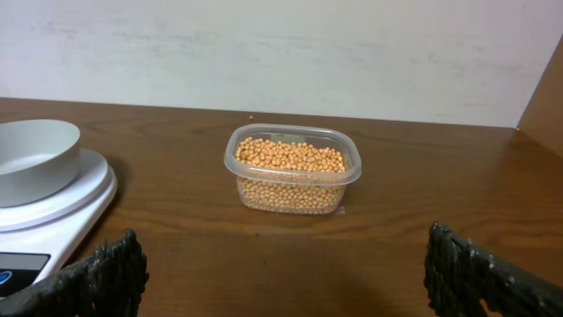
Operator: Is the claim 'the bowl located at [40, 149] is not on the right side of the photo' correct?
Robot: Yes
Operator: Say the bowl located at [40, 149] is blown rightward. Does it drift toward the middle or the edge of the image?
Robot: The middle
